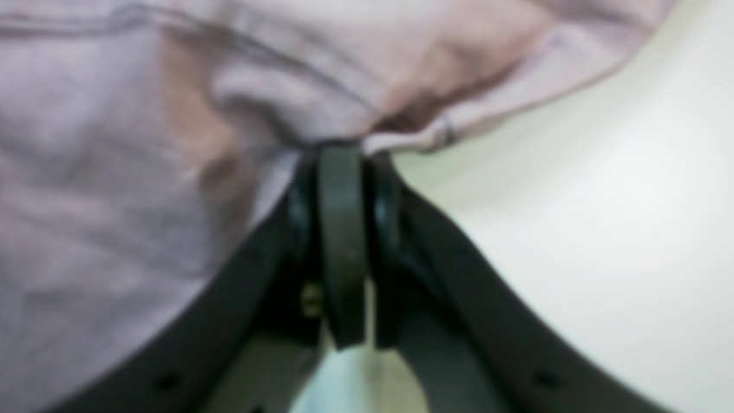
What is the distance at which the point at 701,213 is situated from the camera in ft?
0.364

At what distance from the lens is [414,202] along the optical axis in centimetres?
9.4

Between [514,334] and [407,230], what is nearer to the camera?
[514,334]

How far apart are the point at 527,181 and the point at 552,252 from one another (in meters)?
0.017

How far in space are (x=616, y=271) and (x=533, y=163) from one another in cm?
3.3

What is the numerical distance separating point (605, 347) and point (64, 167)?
0.133 metres

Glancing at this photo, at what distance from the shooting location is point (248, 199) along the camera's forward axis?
0.357ft

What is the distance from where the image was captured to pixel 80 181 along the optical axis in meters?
0.107

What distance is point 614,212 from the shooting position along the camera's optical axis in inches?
4.33

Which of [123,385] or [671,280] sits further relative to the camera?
[671,280]

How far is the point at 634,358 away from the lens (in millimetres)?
115

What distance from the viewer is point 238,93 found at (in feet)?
0.351

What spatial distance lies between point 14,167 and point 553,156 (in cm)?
12.1

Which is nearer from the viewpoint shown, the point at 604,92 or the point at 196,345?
the point at 196,345

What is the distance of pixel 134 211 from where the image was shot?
10.7cm

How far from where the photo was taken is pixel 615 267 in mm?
112

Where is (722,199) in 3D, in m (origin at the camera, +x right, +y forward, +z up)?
(0.083, 0.111, 0.001)

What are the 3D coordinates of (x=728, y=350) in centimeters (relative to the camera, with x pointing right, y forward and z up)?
(8.9, 11.6, -3.6)

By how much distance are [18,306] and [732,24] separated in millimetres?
172

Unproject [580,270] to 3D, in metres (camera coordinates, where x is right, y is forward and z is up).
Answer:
(0.050, 0.111, -0.015)
